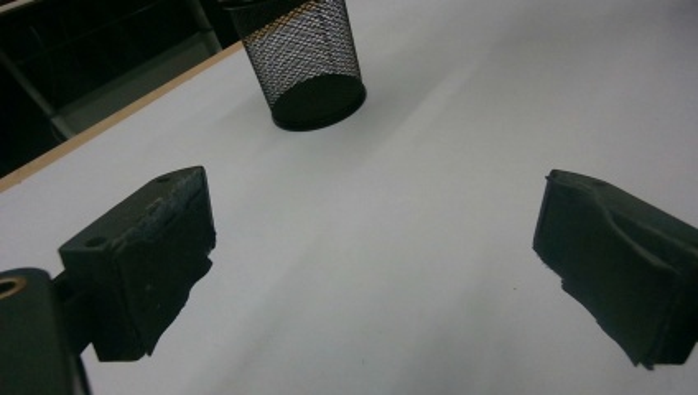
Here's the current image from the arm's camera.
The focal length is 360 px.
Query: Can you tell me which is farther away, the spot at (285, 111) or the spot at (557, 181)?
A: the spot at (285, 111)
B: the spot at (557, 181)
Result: A
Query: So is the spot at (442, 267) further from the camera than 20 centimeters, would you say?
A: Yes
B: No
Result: B
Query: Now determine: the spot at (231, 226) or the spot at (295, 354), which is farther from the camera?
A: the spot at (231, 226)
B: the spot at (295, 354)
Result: A
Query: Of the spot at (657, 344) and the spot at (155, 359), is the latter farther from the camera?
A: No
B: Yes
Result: B
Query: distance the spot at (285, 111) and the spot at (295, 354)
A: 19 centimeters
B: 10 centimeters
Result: A
